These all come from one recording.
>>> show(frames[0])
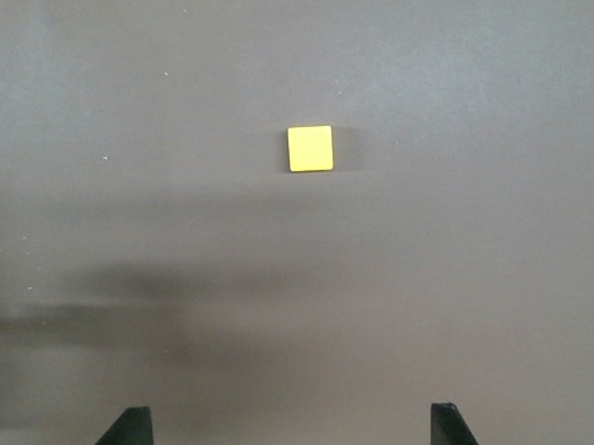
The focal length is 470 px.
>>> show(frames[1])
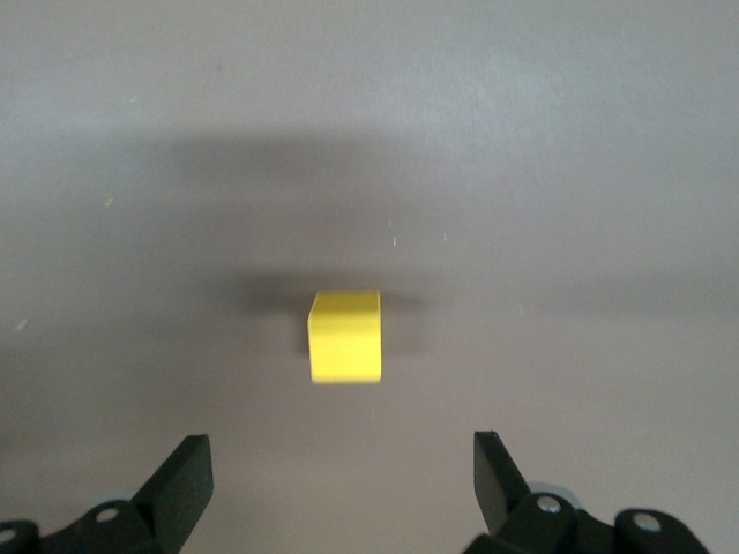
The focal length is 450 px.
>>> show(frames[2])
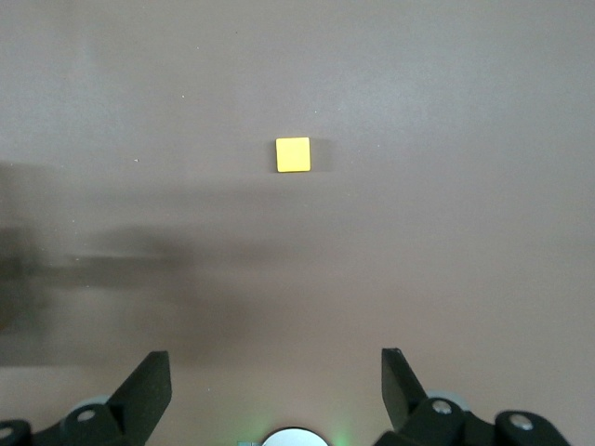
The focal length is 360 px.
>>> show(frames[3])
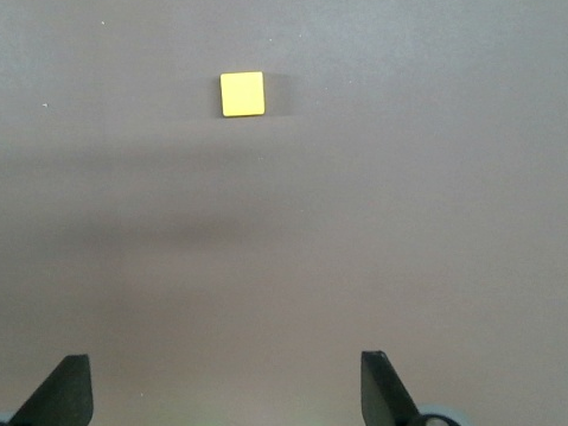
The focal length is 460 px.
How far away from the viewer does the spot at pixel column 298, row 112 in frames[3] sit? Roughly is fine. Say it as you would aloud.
Fifty-nine centimetres
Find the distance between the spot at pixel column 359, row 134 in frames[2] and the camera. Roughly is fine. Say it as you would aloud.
Fifty-eight centimetres
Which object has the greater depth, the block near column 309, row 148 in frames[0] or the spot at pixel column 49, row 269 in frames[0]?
The spot at pixel column 49, row 269 in frames[0]
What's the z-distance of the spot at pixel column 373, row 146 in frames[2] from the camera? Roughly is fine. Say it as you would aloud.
Fifty-eight centimetres
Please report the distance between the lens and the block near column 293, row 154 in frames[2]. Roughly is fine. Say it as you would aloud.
Fifty-six centimetres
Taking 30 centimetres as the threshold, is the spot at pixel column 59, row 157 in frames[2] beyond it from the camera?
Yes
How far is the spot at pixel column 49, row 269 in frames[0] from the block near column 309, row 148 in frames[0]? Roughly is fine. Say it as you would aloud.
Forty centimetres
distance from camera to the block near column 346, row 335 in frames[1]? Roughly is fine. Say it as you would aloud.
Thirty centimetres
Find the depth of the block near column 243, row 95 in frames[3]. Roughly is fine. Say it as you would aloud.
Fifty-five centimetres
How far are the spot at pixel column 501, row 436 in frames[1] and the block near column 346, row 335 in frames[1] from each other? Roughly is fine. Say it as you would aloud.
Nineteen centimetres
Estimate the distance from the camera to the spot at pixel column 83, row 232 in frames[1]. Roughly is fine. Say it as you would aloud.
Thirty-four centimetres
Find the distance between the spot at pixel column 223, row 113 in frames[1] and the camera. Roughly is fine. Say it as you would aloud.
Thirty-one centimetres
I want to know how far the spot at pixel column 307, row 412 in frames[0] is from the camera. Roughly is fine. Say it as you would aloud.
Sixty-seven centimetres
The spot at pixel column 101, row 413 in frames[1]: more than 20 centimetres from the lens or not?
Yes
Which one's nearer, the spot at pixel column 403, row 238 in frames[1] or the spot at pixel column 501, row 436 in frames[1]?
The spot at pixel column 403, row 238 in frames[1]
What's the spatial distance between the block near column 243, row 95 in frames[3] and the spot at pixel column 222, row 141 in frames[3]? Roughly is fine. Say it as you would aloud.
Eight centimetres
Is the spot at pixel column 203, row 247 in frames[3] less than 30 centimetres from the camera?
No
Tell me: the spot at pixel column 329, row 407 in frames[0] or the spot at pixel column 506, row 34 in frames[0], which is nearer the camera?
The spot at pixel column 506, row 34 in frames[0]
